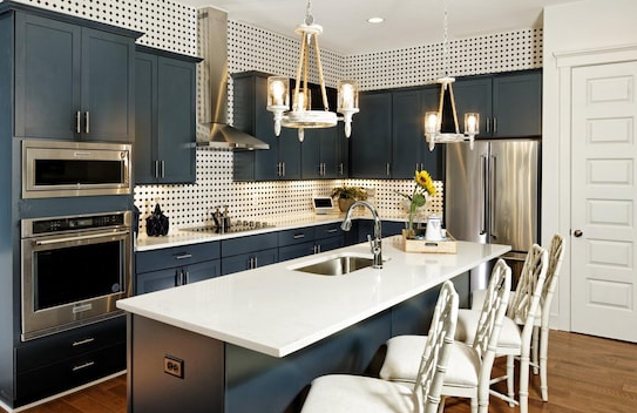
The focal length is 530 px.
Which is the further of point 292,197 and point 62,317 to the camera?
point 292,197

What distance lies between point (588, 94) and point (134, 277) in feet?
13.6

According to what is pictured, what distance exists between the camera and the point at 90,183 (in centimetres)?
348

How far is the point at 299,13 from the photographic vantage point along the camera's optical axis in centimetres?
510

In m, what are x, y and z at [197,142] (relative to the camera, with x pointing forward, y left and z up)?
(4.68, 1.07, 0.57)

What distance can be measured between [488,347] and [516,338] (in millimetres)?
619

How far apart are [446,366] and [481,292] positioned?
2.00m

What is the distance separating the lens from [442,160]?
5.93 metres

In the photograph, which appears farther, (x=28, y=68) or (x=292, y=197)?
(x=292, y=197)

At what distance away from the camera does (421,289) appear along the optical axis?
2634mm

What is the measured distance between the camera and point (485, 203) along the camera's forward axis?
5306 mm

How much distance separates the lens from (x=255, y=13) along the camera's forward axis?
512 centimetres

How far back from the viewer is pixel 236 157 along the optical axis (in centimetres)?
537

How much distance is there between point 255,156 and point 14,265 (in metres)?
2.60

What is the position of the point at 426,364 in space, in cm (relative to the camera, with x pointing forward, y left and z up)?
(202, -41, -60)

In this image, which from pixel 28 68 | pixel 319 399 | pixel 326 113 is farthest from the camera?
pixel 28 68

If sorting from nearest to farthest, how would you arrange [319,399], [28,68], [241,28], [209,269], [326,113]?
[319,399] < [326,113] < [28,68] < [209,269] < [241,28]

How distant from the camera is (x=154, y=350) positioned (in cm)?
219

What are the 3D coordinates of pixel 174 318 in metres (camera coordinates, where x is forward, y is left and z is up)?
(2.02, 0.55, -0.43)

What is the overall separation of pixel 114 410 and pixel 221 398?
1685 mm

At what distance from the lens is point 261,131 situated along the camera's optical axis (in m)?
5.32

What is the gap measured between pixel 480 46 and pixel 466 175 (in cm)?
156
